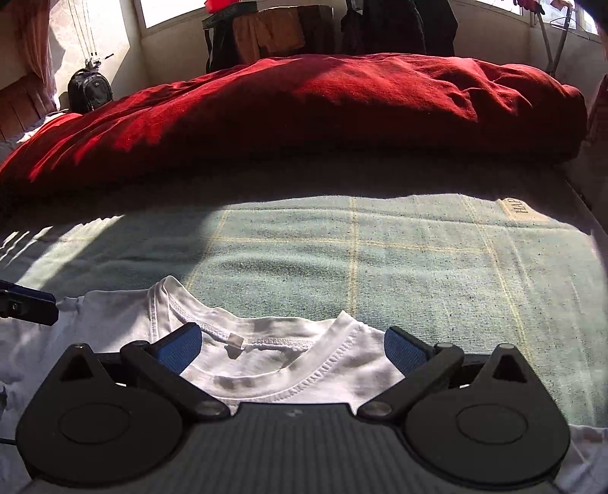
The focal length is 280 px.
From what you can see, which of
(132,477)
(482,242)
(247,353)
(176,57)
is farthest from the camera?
(176,57)

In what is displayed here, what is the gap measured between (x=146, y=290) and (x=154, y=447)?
0.861 ft

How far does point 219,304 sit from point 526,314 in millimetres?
291

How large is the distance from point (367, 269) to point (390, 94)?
0.29 metres

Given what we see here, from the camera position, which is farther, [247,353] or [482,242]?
[482,242]

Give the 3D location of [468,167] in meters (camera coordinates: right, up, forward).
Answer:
(0.280, 0.150, 0.373)

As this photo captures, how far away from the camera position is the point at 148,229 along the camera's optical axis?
0.36 metres

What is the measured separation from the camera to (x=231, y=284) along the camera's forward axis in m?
0.27

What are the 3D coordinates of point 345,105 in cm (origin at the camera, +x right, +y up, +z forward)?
(7.6, 22.7, 36.2)

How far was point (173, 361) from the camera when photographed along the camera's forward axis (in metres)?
0.10

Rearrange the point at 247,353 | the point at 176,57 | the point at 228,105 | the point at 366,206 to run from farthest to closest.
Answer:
1. the point at 176,57
2. the point at 228,105
3. the point at 366,206
4. the point at 247,353

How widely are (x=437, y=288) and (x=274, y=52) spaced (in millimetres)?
1476

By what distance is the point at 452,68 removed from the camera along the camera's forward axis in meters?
0.38

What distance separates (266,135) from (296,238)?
20.3 cm

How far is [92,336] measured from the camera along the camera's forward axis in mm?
239

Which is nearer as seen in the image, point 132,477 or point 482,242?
point 132,477

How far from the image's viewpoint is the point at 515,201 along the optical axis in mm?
307

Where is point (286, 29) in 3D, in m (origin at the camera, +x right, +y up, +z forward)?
(-0.036, 1.187, 1.085)

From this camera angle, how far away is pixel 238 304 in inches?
9.68

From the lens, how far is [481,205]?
0.31 metres

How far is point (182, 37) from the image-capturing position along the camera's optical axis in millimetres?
1591

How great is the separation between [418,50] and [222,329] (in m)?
1.20

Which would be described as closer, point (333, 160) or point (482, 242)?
point (482, 242)
